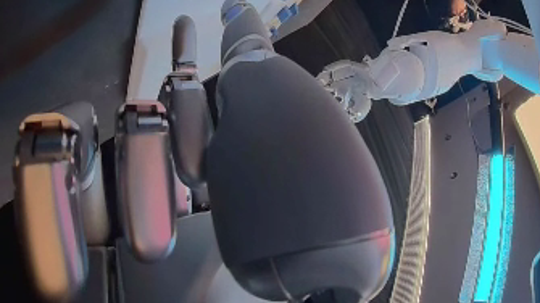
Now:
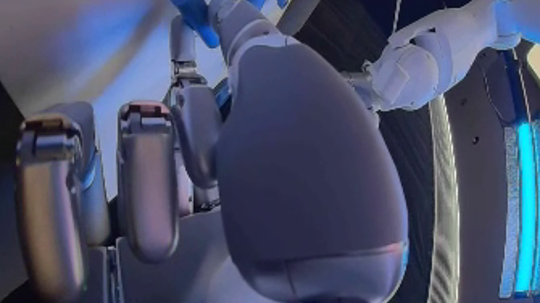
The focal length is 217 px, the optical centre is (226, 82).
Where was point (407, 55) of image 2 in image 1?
[400, 56]
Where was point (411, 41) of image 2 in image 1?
[406, 47]
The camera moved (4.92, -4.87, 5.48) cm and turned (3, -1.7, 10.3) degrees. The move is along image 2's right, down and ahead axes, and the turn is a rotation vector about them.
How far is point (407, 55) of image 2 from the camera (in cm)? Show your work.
Match in image 1: (400, 56)
Lens distortion: too large to triangulate
Depth by eye ≈ 26.3 cm
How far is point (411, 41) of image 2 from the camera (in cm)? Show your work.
Match in image 1: (406, 47)
Lens distortion: too large to triangulate
Depth by eye ≈ 27.6 cm
